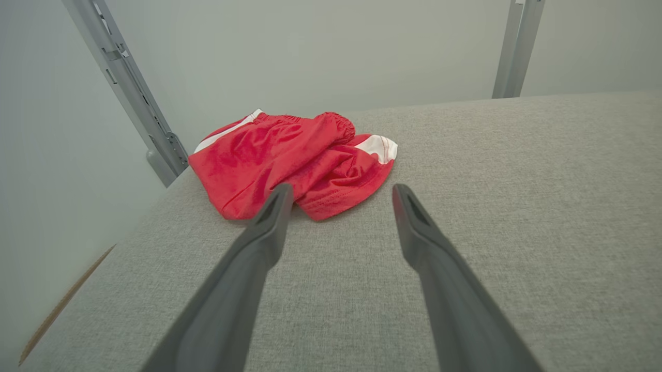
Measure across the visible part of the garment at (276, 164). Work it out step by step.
Actual span ≈ 20.8 cm
Edge pixels: (189, 163), (392, 166)
Span in the image = √((392 - 189)² + (166 - 163)²) = 203 px
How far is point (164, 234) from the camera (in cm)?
25.0
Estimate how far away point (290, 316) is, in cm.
16.3
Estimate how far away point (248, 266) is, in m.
0.071
